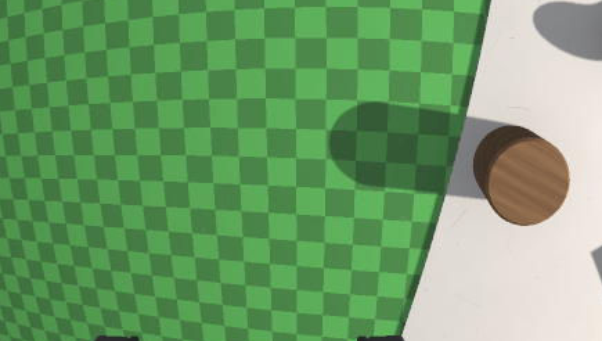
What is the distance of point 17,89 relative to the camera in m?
0.296

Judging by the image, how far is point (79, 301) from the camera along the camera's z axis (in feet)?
1.096

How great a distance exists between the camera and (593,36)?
0.733 feet

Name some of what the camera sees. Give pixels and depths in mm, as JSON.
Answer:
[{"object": "cylinder", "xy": [521, 175], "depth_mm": 213}]

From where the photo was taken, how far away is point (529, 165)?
0.692 ft

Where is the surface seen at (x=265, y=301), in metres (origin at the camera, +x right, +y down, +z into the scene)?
(-0.024, 0.086, 0.303)

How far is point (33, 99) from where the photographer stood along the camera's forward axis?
0.296 meters

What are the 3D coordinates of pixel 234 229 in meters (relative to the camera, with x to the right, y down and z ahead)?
(-0.042, 0.037, 0.293)

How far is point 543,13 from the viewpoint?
226mm

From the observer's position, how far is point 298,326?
0.996ft

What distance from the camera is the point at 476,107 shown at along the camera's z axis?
0.246 metres
